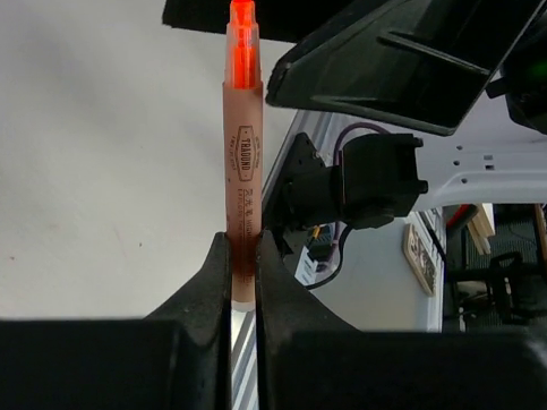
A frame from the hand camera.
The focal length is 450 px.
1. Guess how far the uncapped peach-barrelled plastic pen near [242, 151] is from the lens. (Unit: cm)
12.2 cm
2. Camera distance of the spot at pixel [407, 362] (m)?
0.033 m
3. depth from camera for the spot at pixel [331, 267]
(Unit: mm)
576 mm
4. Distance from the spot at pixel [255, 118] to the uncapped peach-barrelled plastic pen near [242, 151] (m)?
0.010 m
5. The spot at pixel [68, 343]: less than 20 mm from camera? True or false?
false
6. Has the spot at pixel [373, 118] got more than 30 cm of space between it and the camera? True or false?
false
